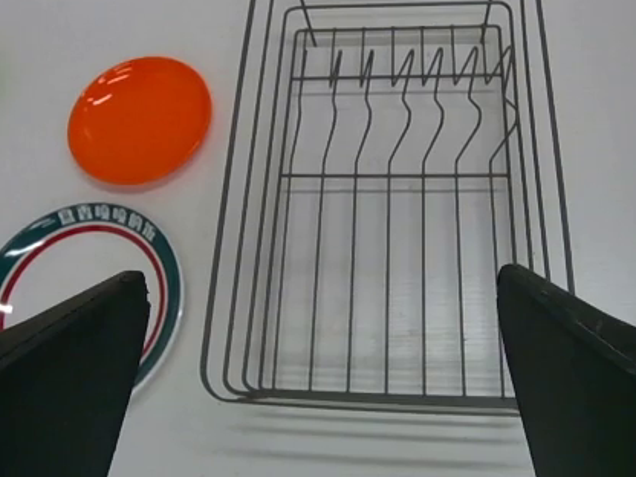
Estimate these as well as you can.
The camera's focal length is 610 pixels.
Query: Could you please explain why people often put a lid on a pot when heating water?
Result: A lid keeps the heat and steam in, so the water boils sooner and less energy is used.
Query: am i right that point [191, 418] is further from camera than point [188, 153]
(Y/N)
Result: N.
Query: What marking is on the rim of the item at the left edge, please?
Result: White characters on a dark green band.
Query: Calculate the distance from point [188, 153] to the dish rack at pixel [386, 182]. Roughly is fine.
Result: About 8 inches.
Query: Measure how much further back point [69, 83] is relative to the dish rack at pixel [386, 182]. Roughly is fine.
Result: About 4 inches.
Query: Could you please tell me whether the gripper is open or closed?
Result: It is open.
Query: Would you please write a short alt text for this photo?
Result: A robot gripper hovers over a metal wire rack on a white surface, with an orange plate and a green-rimmed plate to its left.
